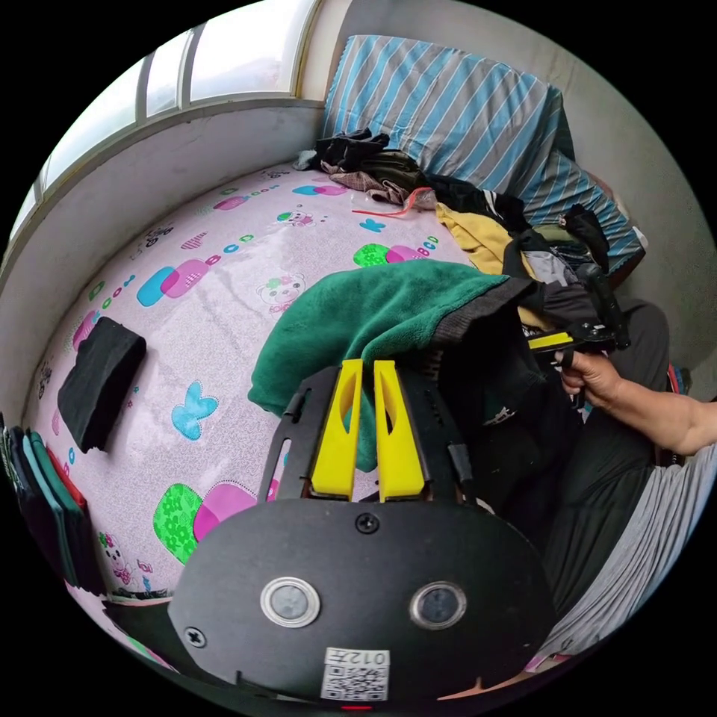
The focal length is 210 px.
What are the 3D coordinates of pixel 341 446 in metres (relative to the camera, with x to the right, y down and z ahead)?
(-0.007, 0.030, 0.075)

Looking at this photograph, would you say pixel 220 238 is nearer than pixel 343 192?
Yes

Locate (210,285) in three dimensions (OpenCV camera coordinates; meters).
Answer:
(-0.328, -0.169, 0.371)

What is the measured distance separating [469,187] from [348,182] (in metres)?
0.602

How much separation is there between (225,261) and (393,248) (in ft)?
1.427

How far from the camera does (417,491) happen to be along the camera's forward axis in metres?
0.061

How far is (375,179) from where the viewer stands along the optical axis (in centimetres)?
66.6

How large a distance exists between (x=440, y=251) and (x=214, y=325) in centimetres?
63.4

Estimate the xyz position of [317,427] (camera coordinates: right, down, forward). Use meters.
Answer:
(-0.018, 0.025, 0.080)

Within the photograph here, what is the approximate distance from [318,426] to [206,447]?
11.21 inches

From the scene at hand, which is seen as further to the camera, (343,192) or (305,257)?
(343,192)

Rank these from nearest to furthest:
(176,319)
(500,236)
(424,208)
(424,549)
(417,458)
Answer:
(424,549) → (417,458) → (176,319) → (500,236) → (424,208)

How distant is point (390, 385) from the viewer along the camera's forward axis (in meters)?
0.102

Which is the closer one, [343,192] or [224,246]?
[224,246]

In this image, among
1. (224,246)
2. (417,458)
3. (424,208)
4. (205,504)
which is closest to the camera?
(417,458)

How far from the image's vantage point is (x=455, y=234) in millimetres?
637

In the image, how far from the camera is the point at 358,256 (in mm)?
479

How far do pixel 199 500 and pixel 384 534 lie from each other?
326mm

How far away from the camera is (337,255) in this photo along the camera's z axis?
18.49 inches

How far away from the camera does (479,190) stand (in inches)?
28.90

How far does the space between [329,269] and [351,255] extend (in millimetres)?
80

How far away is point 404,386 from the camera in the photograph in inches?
3.95

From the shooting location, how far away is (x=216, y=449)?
24.9cm
